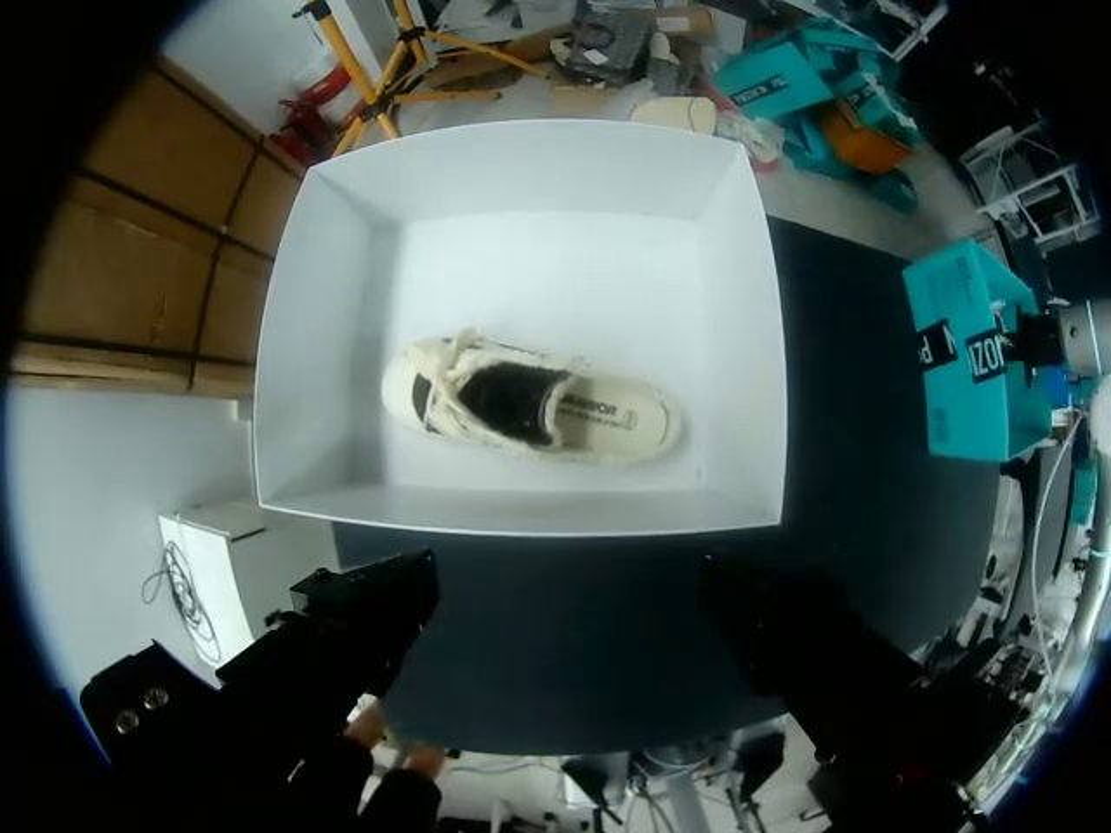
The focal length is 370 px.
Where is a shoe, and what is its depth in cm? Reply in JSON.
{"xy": [473, 389], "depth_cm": 27.5}
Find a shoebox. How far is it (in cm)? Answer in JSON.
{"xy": [561, 235], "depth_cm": 34.1}
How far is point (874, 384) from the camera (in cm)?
34.5
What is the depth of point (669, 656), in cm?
34.4
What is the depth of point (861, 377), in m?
0.345
